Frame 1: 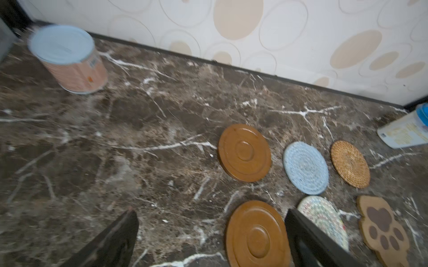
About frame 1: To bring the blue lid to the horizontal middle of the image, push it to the right.
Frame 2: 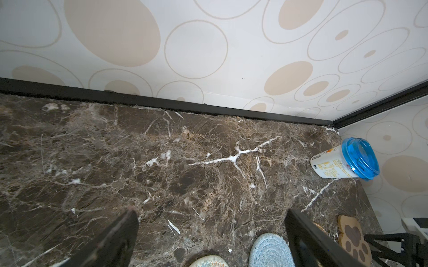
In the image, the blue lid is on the right.
